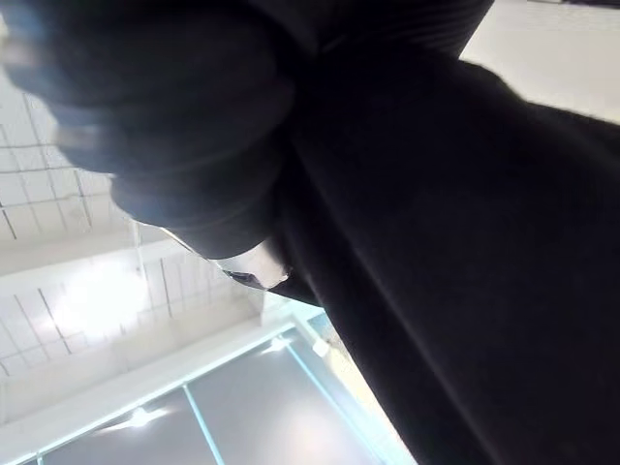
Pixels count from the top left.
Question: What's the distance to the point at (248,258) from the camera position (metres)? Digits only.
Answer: 0.078

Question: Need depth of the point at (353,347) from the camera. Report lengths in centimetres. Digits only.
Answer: 6.9

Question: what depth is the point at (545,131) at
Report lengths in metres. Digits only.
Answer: 0.065

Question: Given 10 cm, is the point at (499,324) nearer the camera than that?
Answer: yes

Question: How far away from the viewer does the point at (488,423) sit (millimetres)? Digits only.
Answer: 50

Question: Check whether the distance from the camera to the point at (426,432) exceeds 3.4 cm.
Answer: yes

